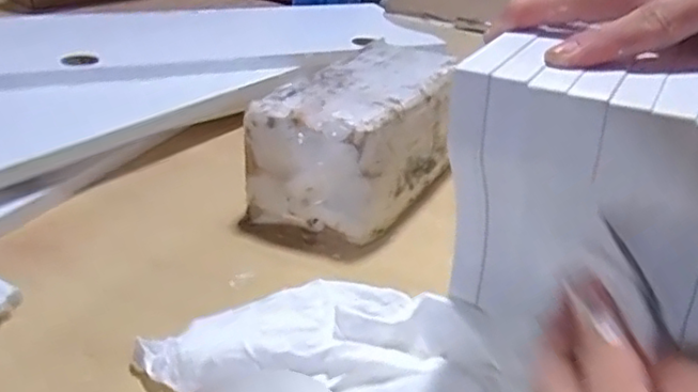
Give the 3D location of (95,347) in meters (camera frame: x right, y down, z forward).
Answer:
(-0.148, 0.089, 0.401)

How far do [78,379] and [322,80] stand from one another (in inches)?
11.00

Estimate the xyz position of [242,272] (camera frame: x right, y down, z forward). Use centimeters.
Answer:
(-7.4, 5.3, 47.1)

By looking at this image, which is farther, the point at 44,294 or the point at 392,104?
the point at 392,104

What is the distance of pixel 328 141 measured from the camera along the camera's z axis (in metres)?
0.46

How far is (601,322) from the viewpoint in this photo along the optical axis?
10.22 inches

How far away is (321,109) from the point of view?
18.91 inches

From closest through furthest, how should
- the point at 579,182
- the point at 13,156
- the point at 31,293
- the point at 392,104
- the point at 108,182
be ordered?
the point at 579,182
the point at 31,293
the point at 392,104
the point at 108,182
the point at 13,156

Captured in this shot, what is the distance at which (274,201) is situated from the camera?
1.632ft

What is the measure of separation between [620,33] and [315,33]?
0.71 meters

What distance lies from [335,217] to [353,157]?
51mm

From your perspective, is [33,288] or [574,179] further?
[33,288]

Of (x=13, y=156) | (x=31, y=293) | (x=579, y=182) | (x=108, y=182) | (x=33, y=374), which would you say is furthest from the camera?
(x=13, y=156)

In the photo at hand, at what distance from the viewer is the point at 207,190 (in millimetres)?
581

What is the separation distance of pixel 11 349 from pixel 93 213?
0.16 metres

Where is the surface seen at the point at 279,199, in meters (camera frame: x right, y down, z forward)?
(-0.050, 0.002, 0.494)

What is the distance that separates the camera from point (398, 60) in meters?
0.59

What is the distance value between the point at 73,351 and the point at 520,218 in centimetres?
27.0

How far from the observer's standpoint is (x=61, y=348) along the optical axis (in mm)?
399

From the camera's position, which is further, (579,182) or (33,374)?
(33,374)

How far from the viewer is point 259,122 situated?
18.90 inches

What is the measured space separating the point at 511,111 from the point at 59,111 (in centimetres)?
51.3

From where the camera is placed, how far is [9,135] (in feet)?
2.11
